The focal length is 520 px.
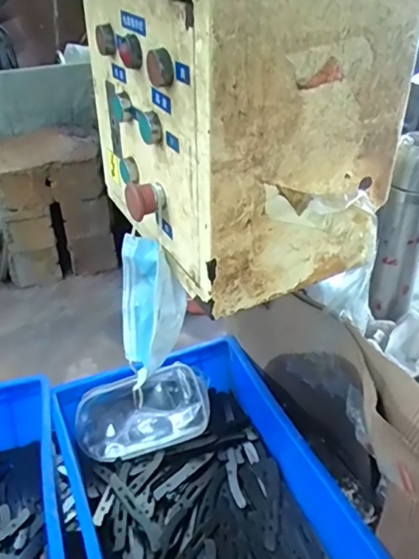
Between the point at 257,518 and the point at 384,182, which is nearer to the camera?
the point at 384,182

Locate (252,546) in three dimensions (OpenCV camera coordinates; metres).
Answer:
(0.053, 0.332, 0.674)

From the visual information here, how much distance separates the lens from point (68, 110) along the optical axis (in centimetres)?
239.4

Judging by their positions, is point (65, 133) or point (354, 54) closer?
point (354, 54)

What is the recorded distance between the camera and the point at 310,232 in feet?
1.577

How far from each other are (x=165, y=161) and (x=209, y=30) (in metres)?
0.156

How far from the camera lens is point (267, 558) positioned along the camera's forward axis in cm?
66.3

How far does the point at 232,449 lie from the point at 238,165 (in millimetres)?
513

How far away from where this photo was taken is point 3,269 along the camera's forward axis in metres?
2.131

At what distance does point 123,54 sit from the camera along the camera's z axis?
445mm

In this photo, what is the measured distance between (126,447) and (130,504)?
8.7cm

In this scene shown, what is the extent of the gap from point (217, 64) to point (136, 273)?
28.5 cm

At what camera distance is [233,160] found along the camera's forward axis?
0.394m

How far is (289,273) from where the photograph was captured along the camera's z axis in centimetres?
49.8

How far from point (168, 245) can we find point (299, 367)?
0.279 meters

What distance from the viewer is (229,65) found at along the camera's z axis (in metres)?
0.350

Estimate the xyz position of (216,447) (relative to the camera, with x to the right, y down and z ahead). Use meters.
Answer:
(0.010, 0.247, 0.786)

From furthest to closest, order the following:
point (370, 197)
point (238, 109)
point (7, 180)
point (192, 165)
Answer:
point (7, 180) → point (370, 197) → point (192, 165) → point (238, 109)

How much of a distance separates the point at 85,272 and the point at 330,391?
1707mm

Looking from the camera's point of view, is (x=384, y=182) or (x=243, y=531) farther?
(x=243, y=531)

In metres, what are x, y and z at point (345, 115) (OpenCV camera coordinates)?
(0.113, -0.136, 0.425)

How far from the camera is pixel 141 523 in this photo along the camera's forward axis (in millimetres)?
683

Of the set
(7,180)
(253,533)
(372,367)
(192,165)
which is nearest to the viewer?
(192,165)
